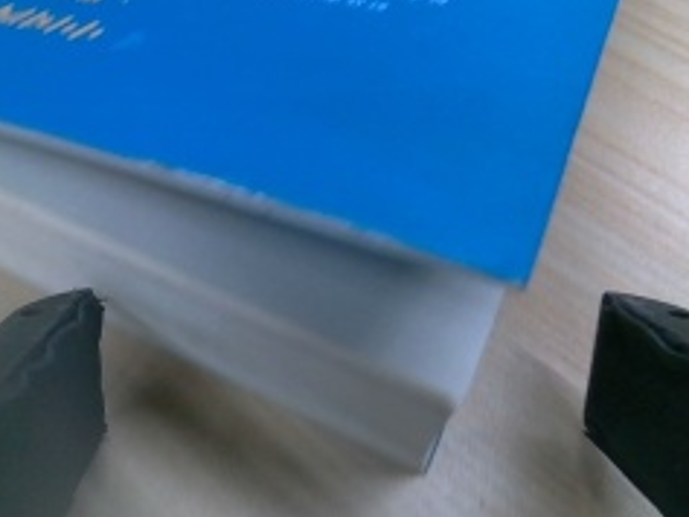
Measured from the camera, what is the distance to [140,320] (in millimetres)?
104

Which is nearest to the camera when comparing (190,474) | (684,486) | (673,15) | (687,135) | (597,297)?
(684,486)

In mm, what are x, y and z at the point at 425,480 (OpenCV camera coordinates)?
(13, 36, 102)

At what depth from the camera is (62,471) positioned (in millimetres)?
76

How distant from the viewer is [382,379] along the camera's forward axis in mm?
80

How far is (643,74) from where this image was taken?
0.513ft

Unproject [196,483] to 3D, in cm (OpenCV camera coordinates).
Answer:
(-2.4, 3.6, 9.7)

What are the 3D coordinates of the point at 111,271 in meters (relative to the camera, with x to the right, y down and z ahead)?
(-0.031, 0.002, 0.083)

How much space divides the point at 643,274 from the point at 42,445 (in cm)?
11.1

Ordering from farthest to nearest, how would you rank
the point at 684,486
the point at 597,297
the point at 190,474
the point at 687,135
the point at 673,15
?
the point at 673,15 → the point at 687,135 → the point at 597,297 → the point at 190,474 → the point at 684,486

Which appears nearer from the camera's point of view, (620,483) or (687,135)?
(620,483)

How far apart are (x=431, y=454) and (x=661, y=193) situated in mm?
78

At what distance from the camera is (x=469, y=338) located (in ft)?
0.268

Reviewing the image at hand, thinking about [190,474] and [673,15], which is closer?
[190,474]

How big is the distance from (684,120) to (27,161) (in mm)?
137

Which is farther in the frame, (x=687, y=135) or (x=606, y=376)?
(x=687, y=135)

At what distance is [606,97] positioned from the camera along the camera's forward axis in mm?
152

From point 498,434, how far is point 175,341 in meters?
0.057

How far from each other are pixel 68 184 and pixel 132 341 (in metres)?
0.031

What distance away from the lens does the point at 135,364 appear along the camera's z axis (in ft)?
0.347

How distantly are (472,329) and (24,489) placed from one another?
0.057 meters

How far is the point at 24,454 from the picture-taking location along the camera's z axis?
0.066 meters

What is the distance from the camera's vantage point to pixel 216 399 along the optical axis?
0.105m
